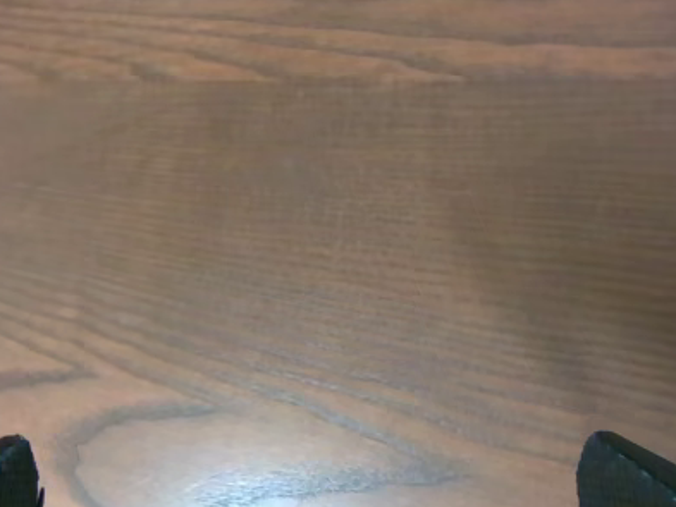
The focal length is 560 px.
Can you tell me which is farther away, the spot at x=246, y=134 or the spot at x=575, y=396?
(A) the spot at x=246, y=134 (B) the spot at x=575, y=396
(A) the spot at x=246, y=134
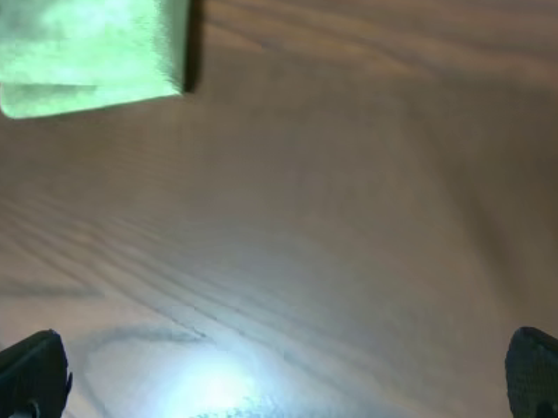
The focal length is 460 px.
Can you tell me which is farther away, the spot at x=112, y=90 or the spot at x=334, y=215?
(A) the spot at x=334, y=215 (B) the spot at x=112, y=90
(B) the spot at x=112, y=90
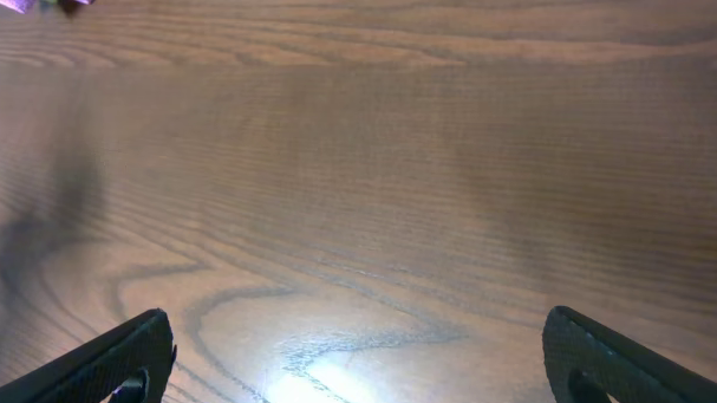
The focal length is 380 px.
Can you tell me which is farther away, the spot at x=414, y=349 or the spot at x=386, y=20?
(A) the spot at x=386, y=20 (B) the spot at x=414, y=349
(A) the spot at x=386, y=20
